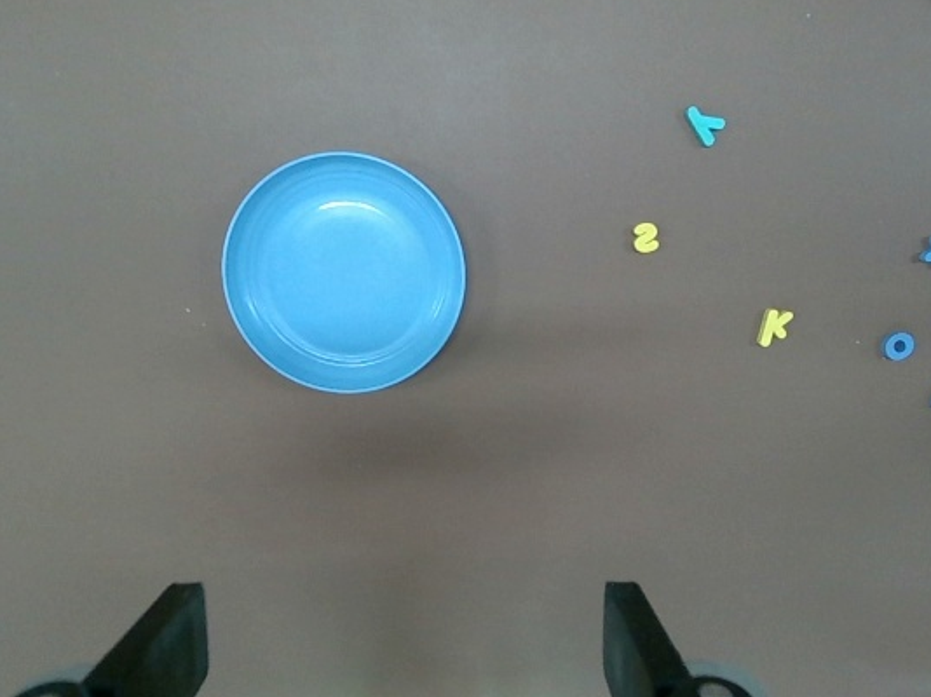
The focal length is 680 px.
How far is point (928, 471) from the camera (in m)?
0.621
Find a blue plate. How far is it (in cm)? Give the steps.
Position in the image: (342, 248)
Edges: (224, 271), (464, 271)
Size in the image = 464 - 224 = 240 px
Physical size ~ 19.7 cm
Distance from the camera = focal length * physical size / size in the image = 680 * 19.7 / 240 = 55.8 cm
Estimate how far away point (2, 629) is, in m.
0.649
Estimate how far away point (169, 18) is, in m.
0.528
